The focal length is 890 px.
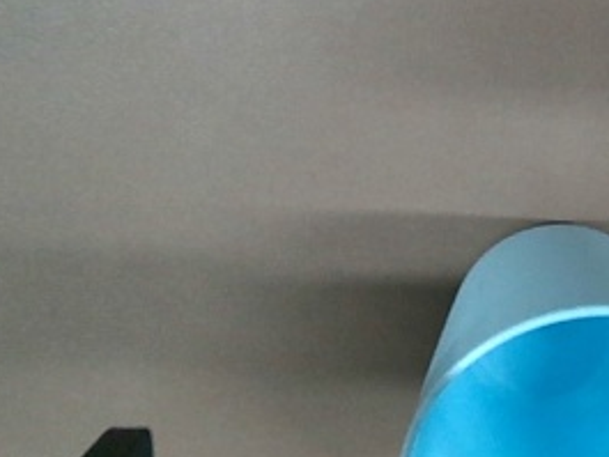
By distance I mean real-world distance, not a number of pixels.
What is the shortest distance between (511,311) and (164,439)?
0.136m

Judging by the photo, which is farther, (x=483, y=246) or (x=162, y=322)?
(x=162, y=322)

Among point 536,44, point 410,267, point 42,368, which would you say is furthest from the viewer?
point 42,368

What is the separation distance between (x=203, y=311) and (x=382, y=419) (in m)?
0.059

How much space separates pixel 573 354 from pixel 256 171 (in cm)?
10.1

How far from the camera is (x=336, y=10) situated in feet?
0.744

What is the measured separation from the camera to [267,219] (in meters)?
0.247

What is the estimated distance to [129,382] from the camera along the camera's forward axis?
26.9 centimetres

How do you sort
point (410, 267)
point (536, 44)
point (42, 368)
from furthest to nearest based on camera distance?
point (42, 368), point (410, 267), point (536, 44)

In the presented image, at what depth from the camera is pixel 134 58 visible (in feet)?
0.786

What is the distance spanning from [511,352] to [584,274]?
69mm

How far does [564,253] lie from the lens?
0.204 meters

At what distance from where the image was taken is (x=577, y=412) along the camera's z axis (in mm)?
242

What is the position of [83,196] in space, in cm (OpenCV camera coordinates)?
(-5.8, -0.9, 25.4)

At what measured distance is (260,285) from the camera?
254mm

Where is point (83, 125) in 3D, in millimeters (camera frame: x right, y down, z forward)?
(-57, -28, 247)

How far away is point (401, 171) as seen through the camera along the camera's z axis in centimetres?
23.7

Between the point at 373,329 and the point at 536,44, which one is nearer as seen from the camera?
the point at 536,44

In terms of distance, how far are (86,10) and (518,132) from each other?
11.6cm

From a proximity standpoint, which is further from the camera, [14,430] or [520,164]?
[14,430]

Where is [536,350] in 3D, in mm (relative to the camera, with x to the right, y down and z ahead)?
(65, 34, 246)

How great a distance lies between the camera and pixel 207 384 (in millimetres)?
266

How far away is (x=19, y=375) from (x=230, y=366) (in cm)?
6.0
